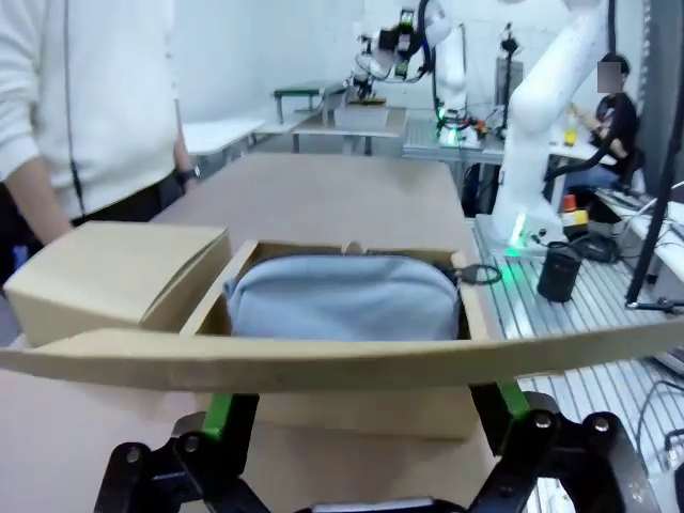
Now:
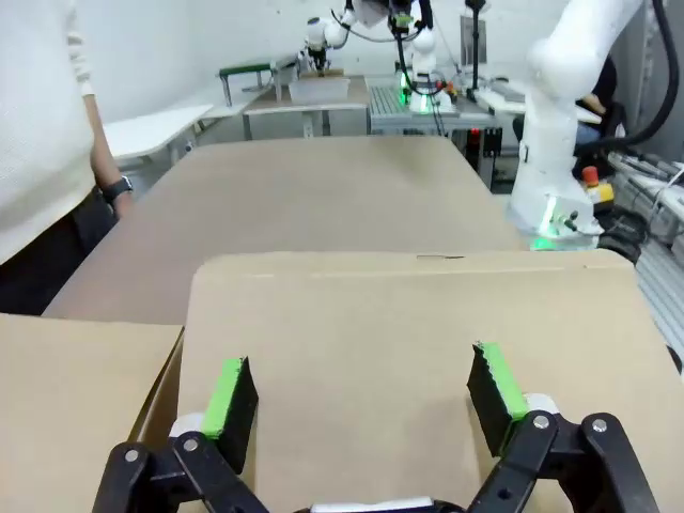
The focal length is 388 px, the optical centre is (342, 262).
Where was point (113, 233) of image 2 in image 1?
[180, 201]
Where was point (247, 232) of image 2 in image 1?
[274, 210]
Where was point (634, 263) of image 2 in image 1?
[577, 267]
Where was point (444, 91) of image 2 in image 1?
[470, 127]
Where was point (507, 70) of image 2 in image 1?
hidden
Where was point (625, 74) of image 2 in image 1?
[656, 122]
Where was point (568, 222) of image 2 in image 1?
[533, 237]
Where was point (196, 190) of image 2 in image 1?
[243, 182]
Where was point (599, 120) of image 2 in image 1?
[613, 162]
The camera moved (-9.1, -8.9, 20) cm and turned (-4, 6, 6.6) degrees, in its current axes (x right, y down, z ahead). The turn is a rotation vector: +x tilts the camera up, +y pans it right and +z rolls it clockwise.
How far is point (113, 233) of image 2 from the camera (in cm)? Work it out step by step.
Match in image 1: (180, 201)
Lens distortion: too large to triangulate
Estimated depth ≈ 51.4 cm
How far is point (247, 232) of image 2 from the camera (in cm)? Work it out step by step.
Match in image 1: (274, 210)
Lens distortion: small
Corrected for the turn = (274, 210) rotated by (4, -6, -6.6) degrees = (223, 191)
Disparity in y = 191 − 232 = -41 px
Pixels from centre = 191 − 262 = -71 px
Depth = (focal length × move down − pixels from centre × move ahead) / disparity = (388 × (-8.9) − (-71) × 20) / (-41) = (-3453.2 − (-1420)) / (-41) = -2033.2 / (-41) = 49.6 cm
